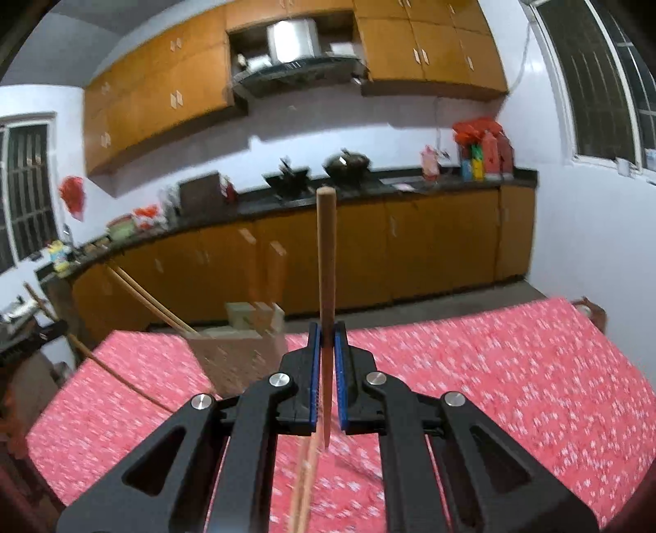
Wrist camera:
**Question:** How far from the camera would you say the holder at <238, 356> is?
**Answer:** approx. 0.29 m

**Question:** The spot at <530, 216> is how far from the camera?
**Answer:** approx. 1.37 m

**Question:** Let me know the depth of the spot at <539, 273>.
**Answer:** approx. 1.41 m

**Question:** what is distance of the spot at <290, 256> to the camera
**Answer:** approx. 1.50 m

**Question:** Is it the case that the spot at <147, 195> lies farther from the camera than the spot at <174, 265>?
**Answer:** yes

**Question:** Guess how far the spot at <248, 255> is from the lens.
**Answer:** approx. 1.49 m

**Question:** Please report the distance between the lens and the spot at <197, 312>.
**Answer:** approx. 1.64 m

